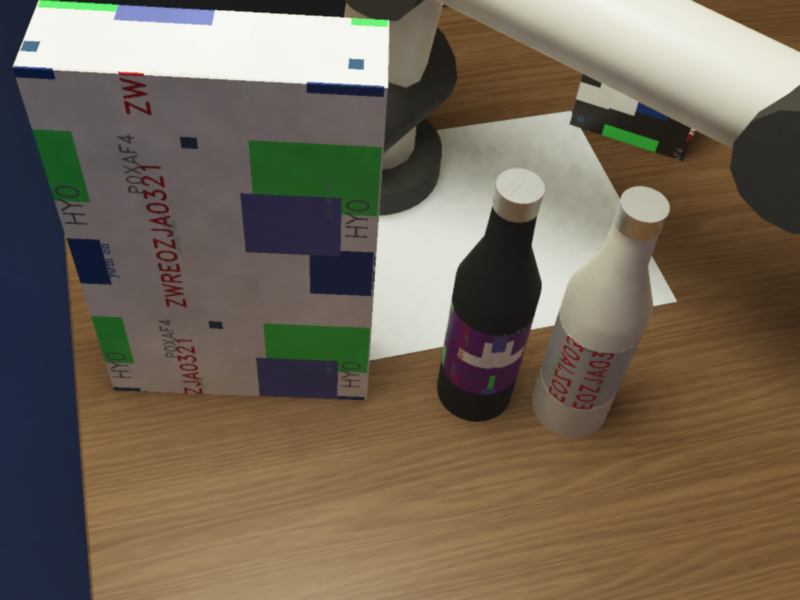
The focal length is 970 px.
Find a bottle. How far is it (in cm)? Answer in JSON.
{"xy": [601, 320], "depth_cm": 64.3}
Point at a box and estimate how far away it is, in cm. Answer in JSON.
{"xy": [216, 190], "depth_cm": 57.7}
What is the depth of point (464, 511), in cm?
71.1
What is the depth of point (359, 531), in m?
0.696
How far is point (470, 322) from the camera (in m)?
0.666
